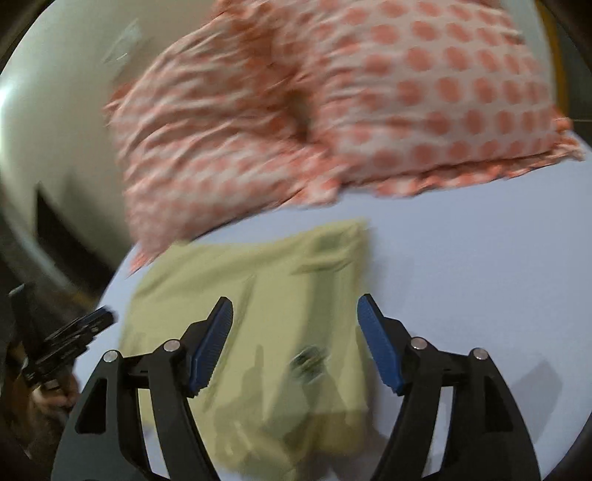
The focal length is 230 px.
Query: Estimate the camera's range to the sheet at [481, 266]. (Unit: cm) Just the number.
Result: 14.2
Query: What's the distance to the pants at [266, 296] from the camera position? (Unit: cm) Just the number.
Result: 19.8
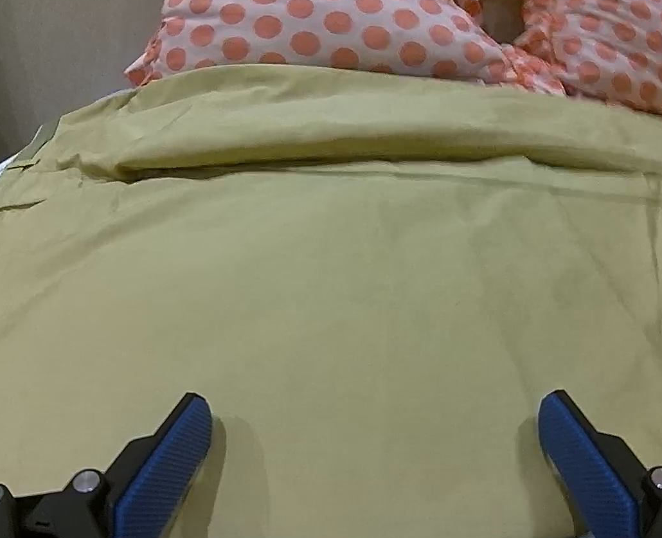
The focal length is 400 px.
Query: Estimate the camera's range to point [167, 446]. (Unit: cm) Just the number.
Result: 8.5
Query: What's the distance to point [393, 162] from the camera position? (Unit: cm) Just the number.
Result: 23.1
